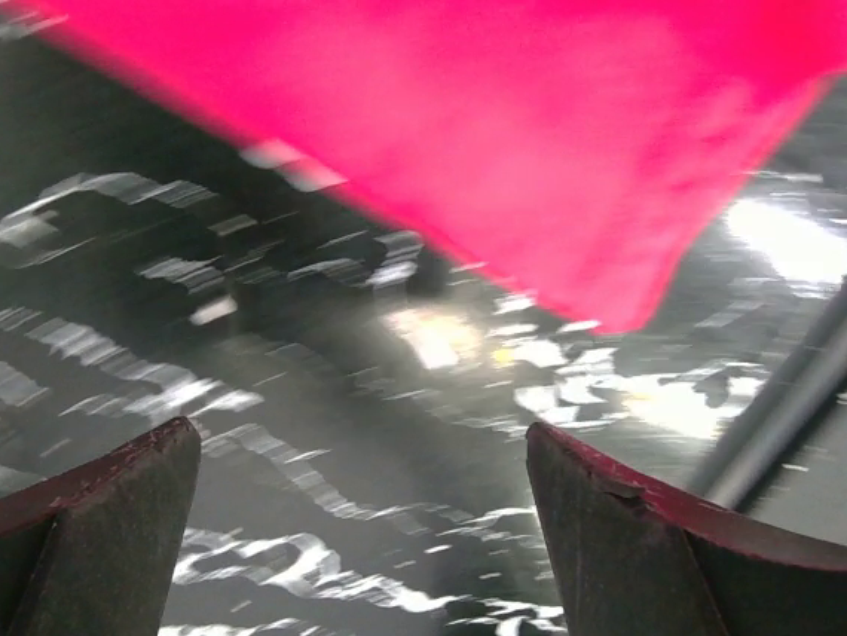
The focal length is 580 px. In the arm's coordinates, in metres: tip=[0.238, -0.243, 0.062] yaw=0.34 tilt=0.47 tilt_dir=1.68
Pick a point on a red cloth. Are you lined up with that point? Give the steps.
Red cloth: at (557, 140)
Spot straight below the gripper: (350, 357)
Offset right in the picture ≈ 0.061 m
Offset up in the picture ≈ 0.070 m
Picture right, in the arm's axes = (cos(yaw), sin(yaw)) = (cos(0.34), sin(0.34)) = (0.943, 0.333)
Picture up, in the arm's axes = (-sin(yaw), cos(yaw)) = (-0.333, 0.943)
Move = offset right × picture right + offset up × picture up = 0.061 × (0.943, 0.333) + 0.070 × (-0.333, 0.943) = (0.034, 0.086) m
New position = tip + move = (0.238, -0.243) + (0.034, 0.086) = (0.272, -0.157) m
Distance to move = √(0.034² + 0.086²) = 0.092 m
Lined up (within 0.02 m)? 0.092 ≥ 0.02, so no
